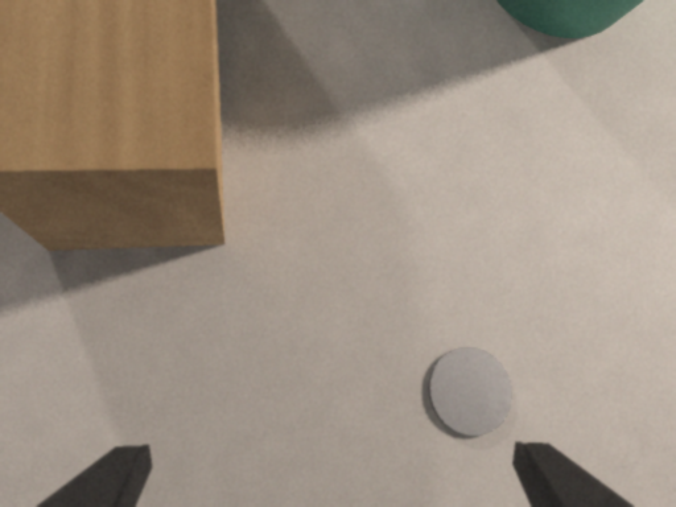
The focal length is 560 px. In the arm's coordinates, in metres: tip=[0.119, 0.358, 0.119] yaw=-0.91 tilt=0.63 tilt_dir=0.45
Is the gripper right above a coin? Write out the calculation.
Coin: at (470, 391)
Going straight down, the gripper lands at: (310, 442)
Offset right in the picture ≈ 0.046 m
Offset up in the picture ≈ 0.014 m
Picture right, in the arm's axes = (cos(yaw), sin(yaw)) = (cos(-0.91), sin(-0.91)) = (0.614, -0.790)
Picture up, in the arm's axes = (-sin(yaw), cos(yaw)) = (0.790, 0.614)
Move = offset right × picture right + offset up × picture up = 0.046 × (0.614, -0.790) + 0.014 × (0.790, 0.614) = (0.039, -0.028) m
Target = tip + move = (0.119, 0.358) + (0.039, -0.028) = (0.158, 0.330) m
Distance to move = √(0.039² + (-0.028)²) = 0.048 m
Lined up (within 0.02 m)? 0.048 ≥ 0.02, so no
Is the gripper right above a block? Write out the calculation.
Block: at (111, 123)
Going straight down, the gripper lands at: (310, 442)
Offset right in the picture ≈ -0.046 m
Offset up in the picture ≈ 0.064 m
Picture right, in the arm's axes = (cos(yaw), sin(yaw)) = (cos(-0.91), sin(-0.91)) = (0.614, -0.790)
Picture up, in the arm's axes = (-sin(yaw), cos(yaw)) = (0.790, 0.614)
Move = offset right × picture right + offset up × picture up = -0.046 × (0.614, -0.790) + 0.064 × (0.790, 0.614) = (0.022, 0.076) m
Target = tip + move = (0.119, 0.358) + (0.022, 0.076) = (0.141, 0.434) m
Distance to move = √(0.022² + 0.076²) = 0.079 m
Lined up (within 0.02 m)? 0.079 ≥ 0.02, so no
